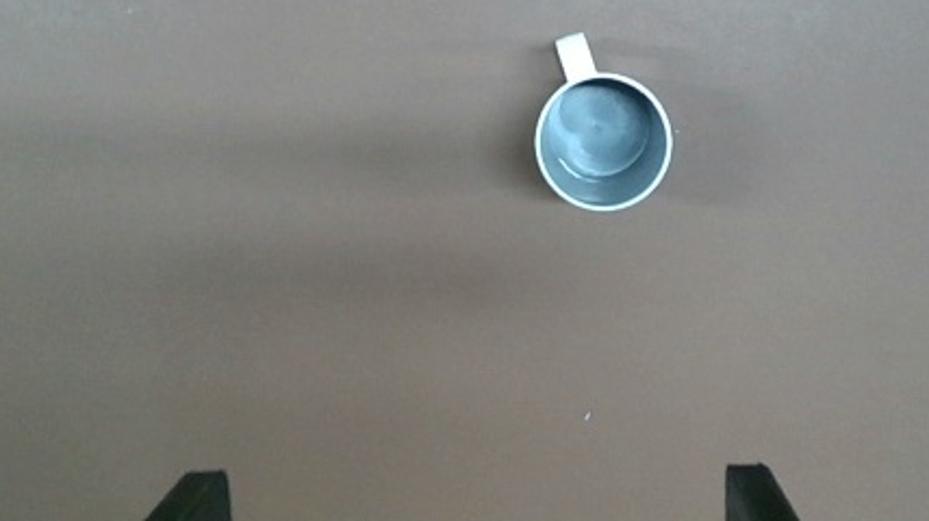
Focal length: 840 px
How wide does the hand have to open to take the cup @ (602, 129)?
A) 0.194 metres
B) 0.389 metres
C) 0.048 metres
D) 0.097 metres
D
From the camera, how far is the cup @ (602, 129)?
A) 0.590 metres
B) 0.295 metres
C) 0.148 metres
A
